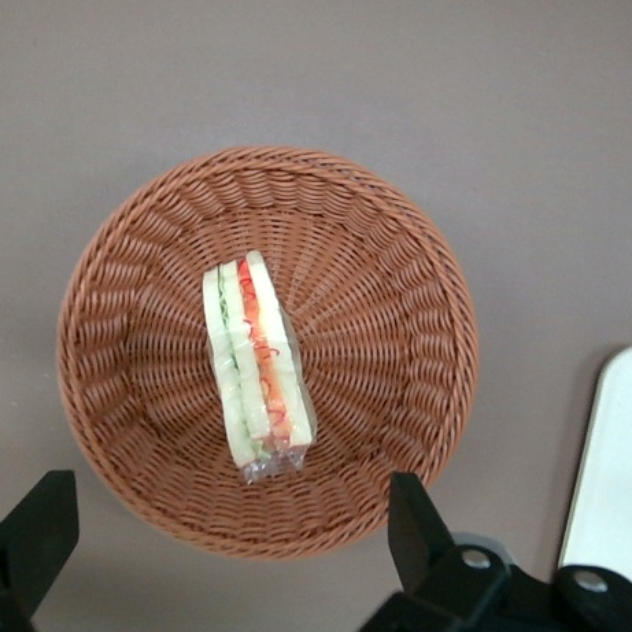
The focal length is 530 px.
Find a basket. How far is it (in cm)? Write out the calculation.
Pixel: (410, 296)
Edge pixels: (114, 490), (420, 211)
Apparent span = sqrt((420 - 114)^2 + (490 - 211)^2) = 414 px
Actual span ≈ 28.8 cm
Depth = focal length * actual span / apparent span = 530 * 28.8 / 414 = 36.9 cm
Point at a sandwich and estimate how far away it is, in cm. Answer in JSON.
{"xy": [257, 365], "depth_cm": 32.3}
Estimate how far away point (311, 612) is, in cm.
44.6
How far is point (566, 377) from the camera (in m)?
0.427
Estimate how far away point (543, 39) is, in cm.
39.9
